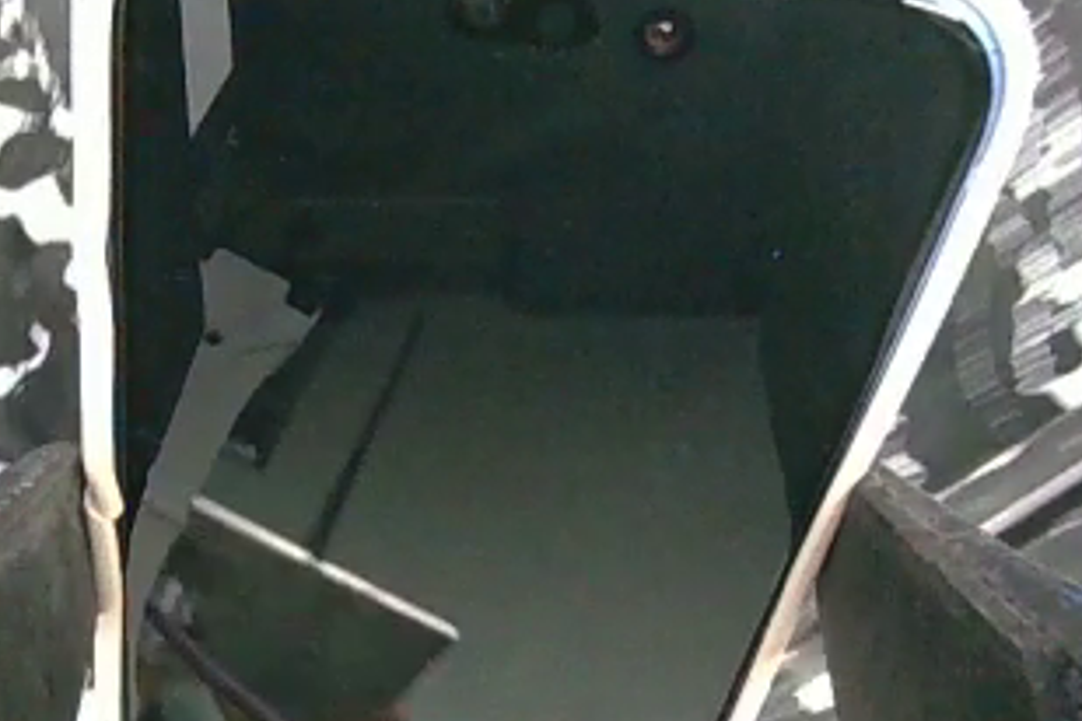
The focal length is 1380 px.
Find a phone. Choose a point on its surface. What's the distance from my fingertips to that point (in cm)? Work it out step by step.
Where the fingertips would meet: pixel (461, 483), depth ≈ 14.9 cm
Phone: pixel (541, 190), depth ≈ 12.0 cm
Forward = object depth - fingertip depth = 12.0 - 14.9 = -2.9 cm
Right of the fingertips ≈ 0.7 cm
Down from the fingertips ≈ -2.9 cm
Total distance = sqrt(forward^2 + right^2 + down^2) = sqrt((-2.9)^2 + 0.7^2 + (-2.9)^2) = 4.2 cm
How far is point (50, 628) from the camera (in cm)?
12.3
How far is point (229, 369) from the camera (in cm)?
12.8
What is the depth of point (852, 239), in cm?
12.1
